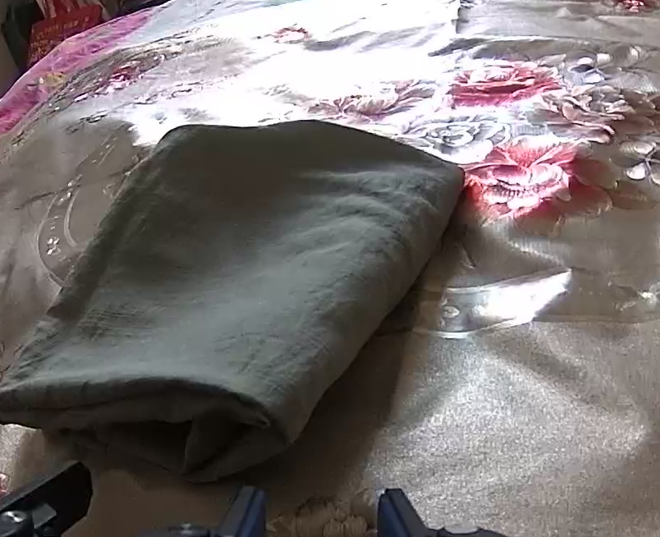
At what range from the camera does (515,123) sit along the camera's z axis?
0.412 meters

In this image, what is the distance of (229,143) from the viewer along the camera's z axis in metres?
0.349

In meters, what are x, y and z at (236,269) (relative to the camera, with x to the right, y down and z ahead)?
(-0.045, 0.000, 0.295)

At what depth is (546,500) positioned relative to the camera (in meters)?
0.181

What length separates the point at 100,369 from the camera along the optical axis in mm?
239

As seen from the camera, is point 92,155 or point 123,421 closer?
point 123,421

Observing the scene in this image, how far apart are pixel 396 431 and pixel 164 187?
0.637ft

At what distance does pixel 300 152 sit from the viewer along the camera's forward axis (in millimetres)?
346

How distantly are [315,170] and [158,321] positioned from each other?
122 millimetres

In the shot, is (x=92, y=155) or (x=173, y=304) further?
(x=92, y=155)

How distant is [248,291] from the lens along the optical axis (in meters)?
0.262

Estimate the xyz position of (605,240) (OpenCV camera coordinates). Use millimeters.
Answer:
(138, -17, 288)

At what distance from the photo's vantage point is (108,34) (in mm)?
1267

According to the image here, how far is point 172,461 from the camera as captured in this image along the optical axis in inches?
8.78

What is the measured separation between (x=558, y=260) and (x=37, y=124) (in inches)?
32.24

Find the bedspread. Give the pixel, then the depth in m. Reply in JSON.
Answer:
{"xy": [653, 382], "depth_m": 0.212}

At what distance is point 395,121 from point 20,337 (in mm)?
315

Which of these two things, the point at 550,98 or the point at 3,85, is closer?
the point at 550,98
